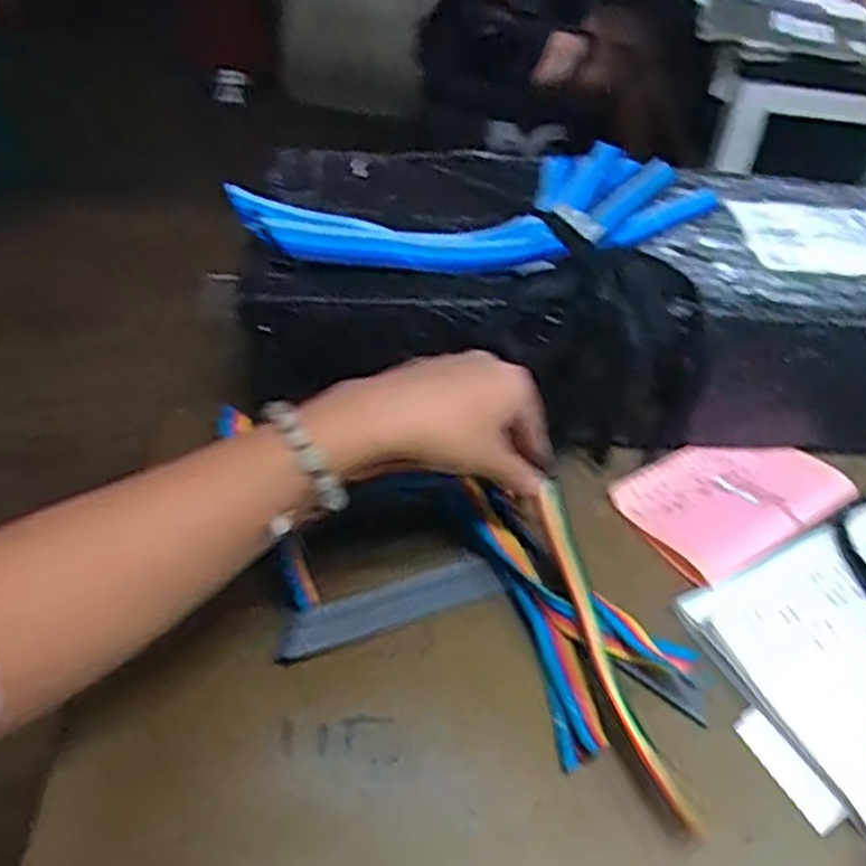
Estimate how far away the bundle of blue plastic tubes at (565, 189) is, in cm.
53.0
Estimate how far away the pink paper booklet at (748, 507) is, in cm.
55.8
